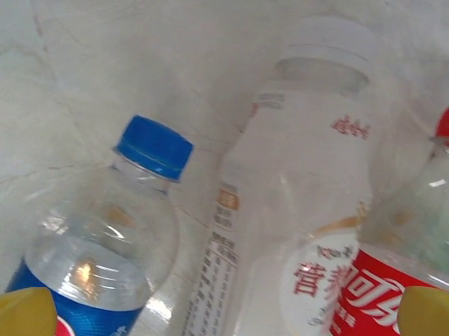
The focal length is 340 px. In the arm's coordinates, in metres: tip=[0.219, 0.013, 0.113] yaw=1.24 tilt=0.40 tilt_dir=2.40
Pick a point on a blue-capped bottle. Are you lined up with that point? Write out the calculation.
Blue-capped bottle: at (103, 249)
Where the gripper would land: (202, 243)
Offset right in the picture ≈ -0.041 m
Offset up in the picture ≈ 0.002 m
Picture right, in the arm's axes = (cos(yaw), sin(yaw)) = (cos(1.24), sin(1.24)) = (0.325, 0.946)
Picture up, in the arm's axes = (-sin(yaw), cos(yaw)) = (-0.946, 0.325)
Move = offset right · picture right + offset up · picture up = -0.041 · (0.325, 0.946) + 0.002 · (-0.946, 0.325) = (-0.015, -0.038) m
Goal = tip + move = (0.219, 0.013) + (-0.015, -0.038) = (0.204, -0.025) m
Distance to move = √((-0.015)² + (-0.038)²) = 0.041 m
Lined up (within 0.02 m)? 0.041 ≥ 0.02, so no
